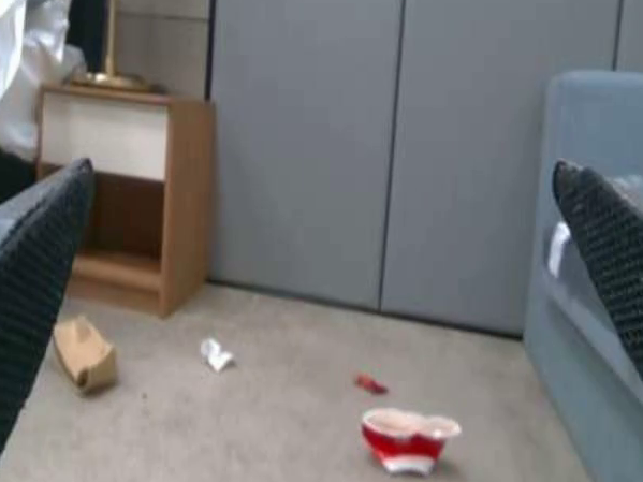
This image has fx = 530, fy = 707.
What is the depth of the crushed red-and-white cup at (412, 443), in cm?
87.5
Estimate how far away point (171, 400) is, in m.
1.025
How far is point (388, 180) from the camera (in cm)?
152.6
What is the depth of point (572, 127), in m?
1.249
